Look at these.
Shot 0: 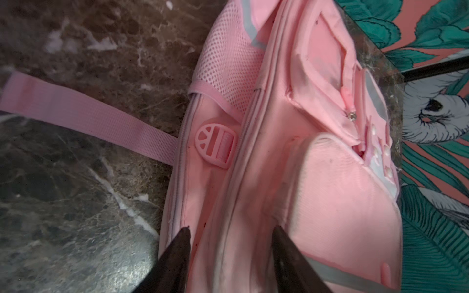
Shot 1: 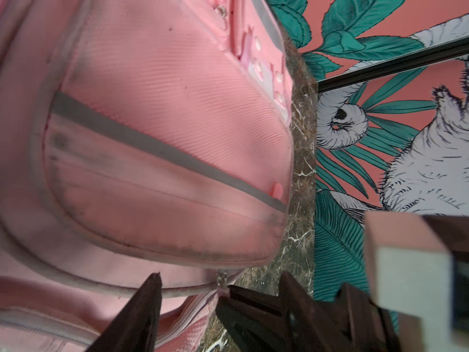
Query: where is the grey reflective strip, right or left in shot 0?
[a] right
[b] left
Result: a
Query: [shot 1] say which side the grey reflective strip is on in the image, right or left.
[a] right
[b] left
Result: b
